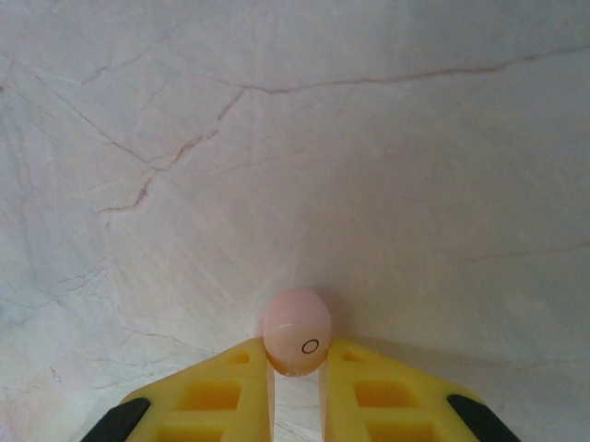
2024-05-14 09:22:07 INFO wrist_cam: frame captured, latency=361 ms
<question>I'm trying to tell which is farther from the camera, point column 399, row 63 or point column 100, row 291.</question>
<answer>Point column 100, row 291</answer>
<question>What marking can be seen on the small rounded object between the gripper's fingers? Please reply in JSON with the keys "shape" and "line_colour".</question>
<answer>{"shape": "small oval outline", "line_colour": "black"}</answer>
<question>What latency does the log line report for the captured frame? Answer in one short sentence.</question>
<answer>The log reports a latency of 361 ms.</answer>
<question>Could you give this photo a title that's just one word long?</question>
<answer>Grasp</answer>
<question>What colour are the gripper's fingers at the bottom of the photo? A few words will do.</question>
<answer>Bright yellow</answer>
